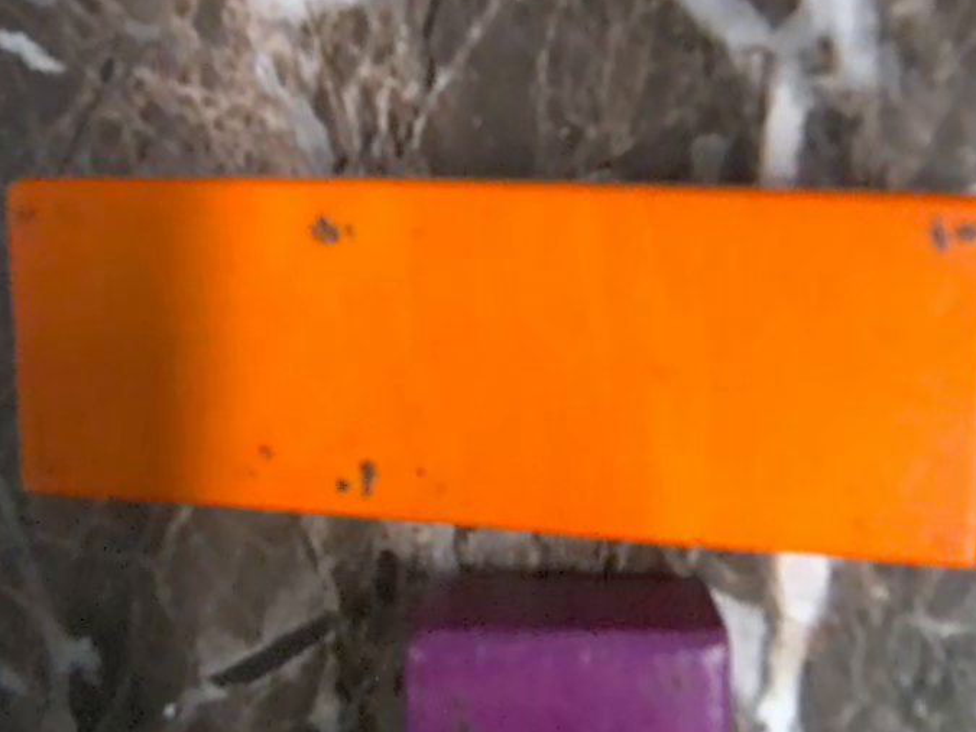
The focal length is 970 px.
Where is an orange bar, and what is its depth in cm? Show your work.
Location: (668, 366)
Endpoints: (487, 526), (510, 184)
Apparent size = √((510 - 487)² + (526 - 184)²) = 343 px
Actual size ≈ 2.8 cm
Distance = focal length · actual size / apparent size = 970 · 2.8 / 343 = 7.9 cm
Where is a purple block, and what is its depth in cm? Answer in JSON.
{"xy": [561, 680], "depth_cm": 8.5}
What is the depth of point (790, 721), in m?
0.10
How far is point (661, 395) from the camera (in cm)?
8.3
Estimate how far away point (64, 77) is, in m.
0.10
